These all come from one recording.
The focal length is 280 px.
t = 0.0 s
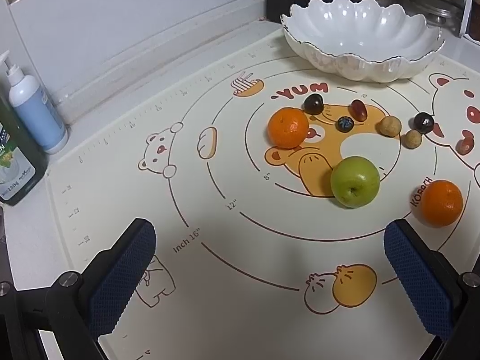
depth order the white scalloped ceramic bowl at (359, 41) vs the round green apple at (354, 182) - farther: white scalloped ceramic bowl
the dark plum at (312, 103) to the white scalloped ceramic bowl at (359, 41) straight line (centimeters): 23.8
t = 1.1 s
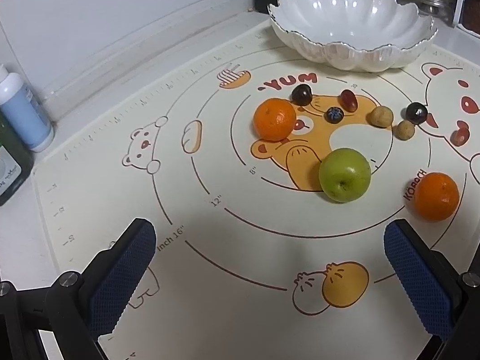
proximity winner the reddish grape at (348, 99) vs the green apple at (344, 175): green apple
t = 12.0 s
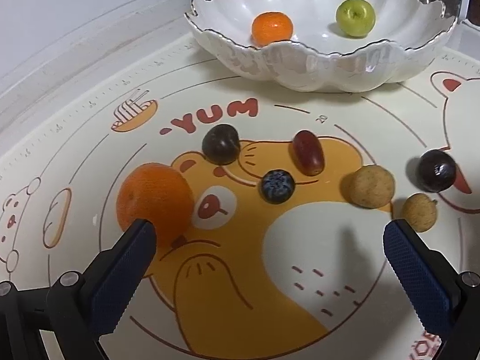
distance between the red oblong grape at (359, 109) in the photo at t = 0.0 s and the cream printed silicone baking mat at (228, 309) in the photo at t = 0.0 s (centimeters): 27.8
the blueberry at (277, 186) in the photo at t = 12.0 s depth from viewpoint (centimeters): 16.3
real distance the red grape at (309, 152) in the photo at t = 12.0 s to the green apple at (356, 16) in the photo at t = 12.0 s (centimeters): 20.9
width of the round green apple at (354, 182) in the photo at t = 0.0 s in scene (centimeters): 4.9
